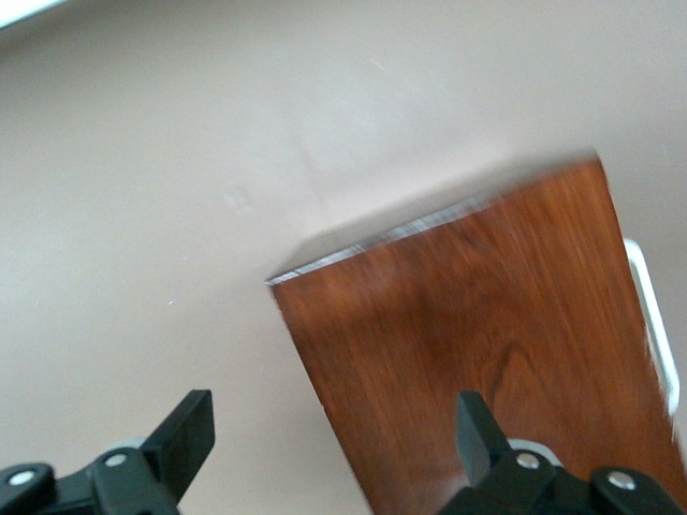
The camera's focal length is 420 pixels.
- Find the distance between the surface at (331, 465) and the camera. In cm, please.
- ~58.7 cm.
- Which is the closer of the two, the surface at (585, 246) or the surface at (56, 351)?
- The surface at (585, 246).
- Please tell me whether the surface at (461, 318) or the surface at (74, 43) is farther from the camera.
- The surface at (74, 43).
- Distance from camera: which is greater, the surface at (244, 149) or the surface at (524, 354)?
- The surface at (244, 149).
